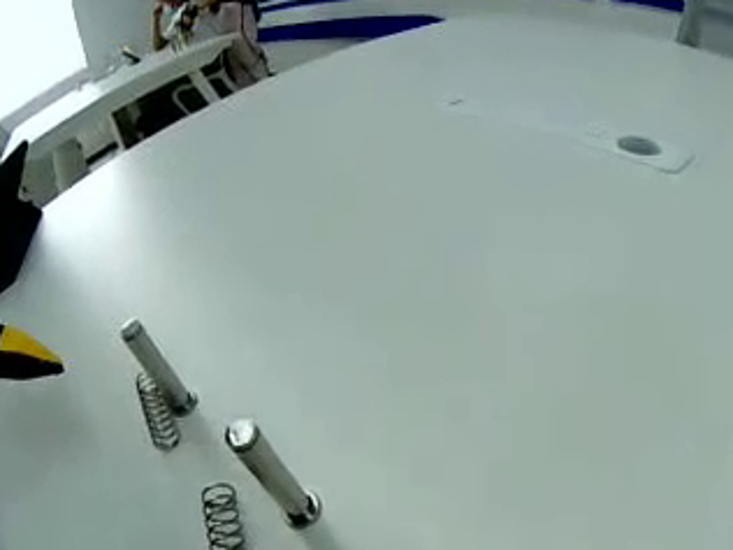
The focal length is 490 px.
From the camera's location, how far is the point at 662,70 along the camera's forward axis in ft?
1.90

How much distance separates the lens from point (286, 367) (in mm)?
255

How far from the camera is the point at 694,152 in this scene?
0.36m

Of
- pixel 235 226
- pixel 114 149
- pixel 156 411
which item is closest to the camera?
pixel 156 411

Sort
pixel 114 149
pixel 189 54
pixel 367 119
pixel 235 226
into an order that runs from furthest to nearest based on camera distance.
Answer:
pixel 114 149 → pixel 189 54 → pixel 367 119 → pixel 235 226

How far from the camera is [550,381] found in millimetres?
208

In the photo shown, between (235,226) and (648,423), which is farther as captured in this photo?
(235,226)

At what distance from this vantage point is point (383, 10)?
2756 millimetres

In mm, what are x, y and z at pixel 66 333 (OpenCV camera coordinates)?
(-252, 34, 349)

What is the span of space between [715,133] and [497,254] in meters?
0.32

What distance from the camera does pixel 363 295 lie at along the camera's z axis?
0.29 metres

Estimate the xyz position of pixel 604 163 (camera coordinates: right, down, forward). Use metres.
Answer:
(0.188, -0.098, 0.363)

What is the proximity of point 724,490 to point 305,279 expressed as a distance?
261 millimetres

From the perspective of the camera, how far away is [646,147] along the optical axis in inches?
14.97

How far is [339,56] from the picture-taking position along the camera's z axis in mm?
873

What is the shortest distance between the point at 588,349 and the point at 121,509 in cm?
24.9

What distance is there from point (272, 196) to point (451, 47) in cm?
53.6

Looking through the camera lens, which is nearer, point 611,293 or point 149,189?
point 611,293

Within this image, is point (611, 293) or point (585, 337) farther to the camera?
point (611, 293)

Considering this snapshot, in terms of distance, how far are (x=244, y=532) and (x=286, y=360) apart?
0.319 feet

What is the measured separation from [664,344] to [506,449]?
0.10m

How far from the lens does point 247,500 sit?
0.20m

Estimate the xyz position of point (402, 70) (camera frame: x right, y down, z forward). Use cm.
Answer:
(3.9, -30.8, 69.7)
